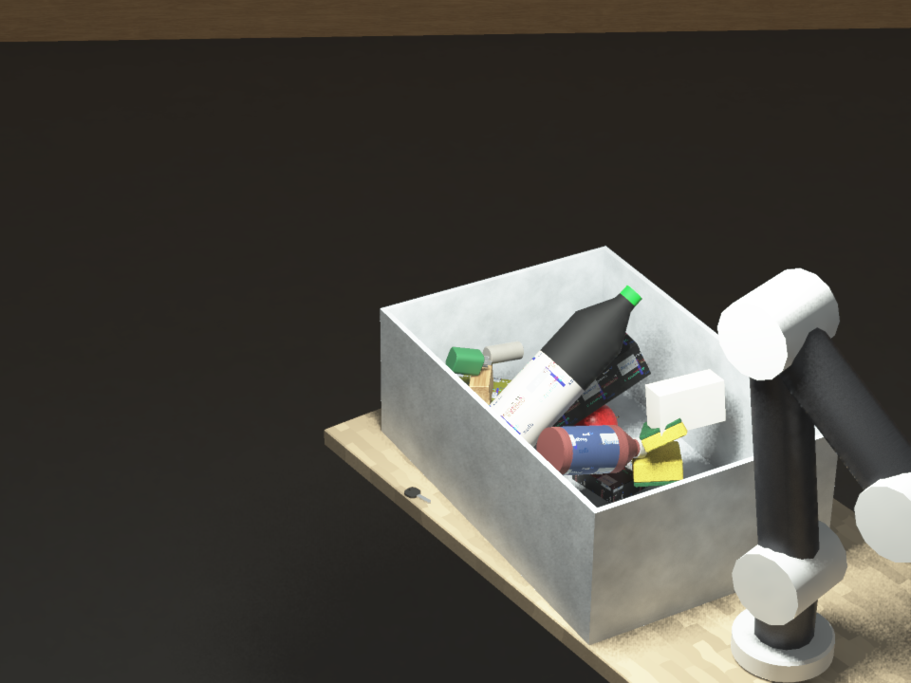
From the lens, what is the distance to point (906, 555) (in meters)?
2.875

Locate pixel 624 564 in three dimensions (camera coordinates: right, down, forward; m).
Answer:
(0.227, 0.299, 3.146)

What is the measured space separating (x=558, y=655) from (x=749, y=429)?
1.118m

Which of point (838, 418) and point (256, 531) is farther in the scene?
point (256, 531)

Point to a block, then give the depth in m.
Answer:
[686,400], 3.360 m

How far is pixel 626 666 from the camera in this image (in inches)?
123.94

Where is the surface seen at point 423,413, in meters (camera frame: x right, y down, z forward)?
(-0.047, 0.106, 3.473)

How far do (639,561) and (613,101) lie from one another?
3467 mm

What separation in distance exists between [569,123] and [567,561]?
3.308m

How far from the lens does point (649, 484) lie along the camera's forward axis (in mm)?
3412

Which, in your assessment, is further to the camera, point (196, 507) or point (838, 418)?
point (196, 507)

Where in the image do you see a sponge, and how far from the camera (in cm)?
[659, 467], 340.6 cm

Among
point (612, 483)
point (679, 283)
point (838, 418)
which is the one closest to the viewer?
point (838, 418)

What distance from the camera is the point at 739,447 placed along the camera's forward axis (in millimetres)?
3469

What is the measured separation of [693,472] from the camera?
3534 millimetres

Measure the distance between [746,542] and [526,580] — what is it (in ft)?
1.029

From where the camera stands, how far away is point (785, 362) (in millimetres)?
2889

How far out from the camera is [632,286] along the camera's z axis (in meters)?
3.627

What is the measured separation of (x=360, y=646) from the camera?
444.1 cm
